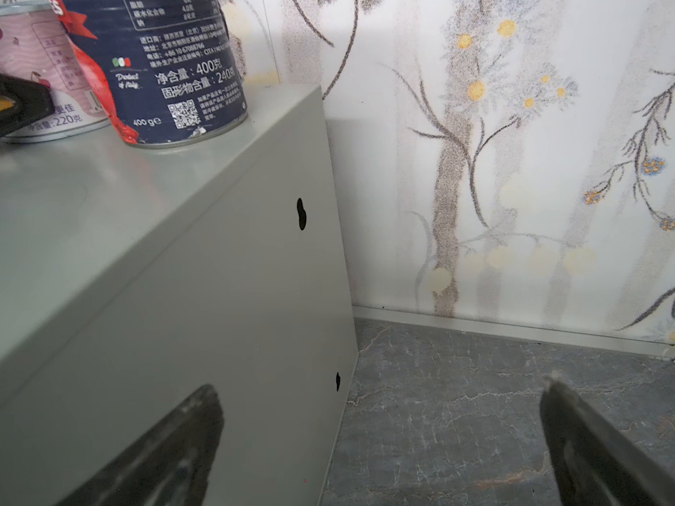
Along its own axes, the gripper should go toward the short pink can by 178 mm to the left and 89 mm up.
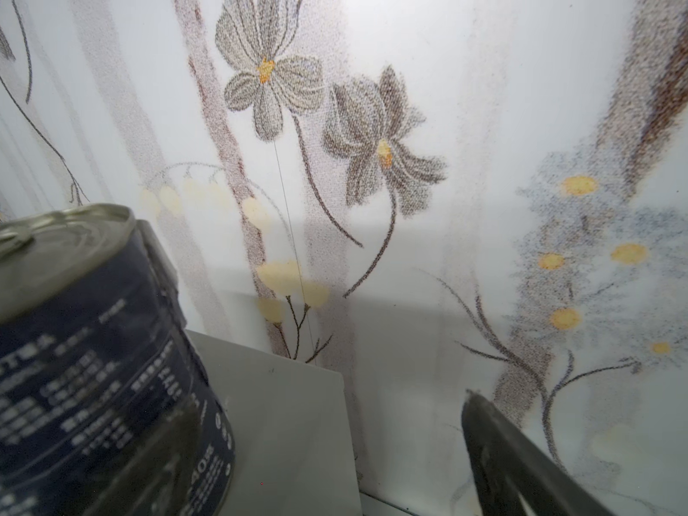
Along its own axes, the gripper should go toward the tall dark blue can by 59 mm to the left and 38 mm up.
